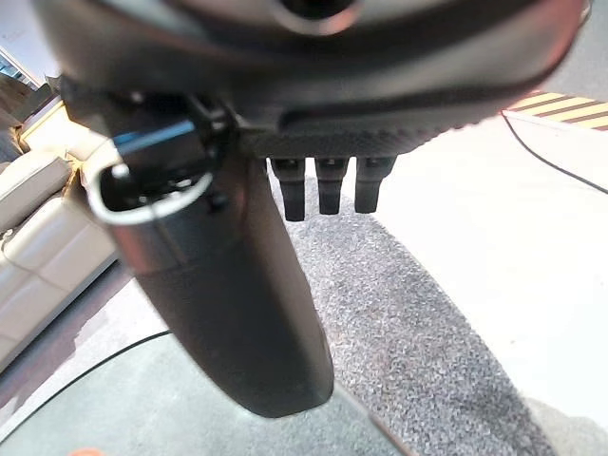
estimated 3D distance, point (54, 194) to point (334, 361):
111 cm.
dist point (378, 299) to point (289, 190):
41 cm.
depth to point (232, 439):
12 cm.
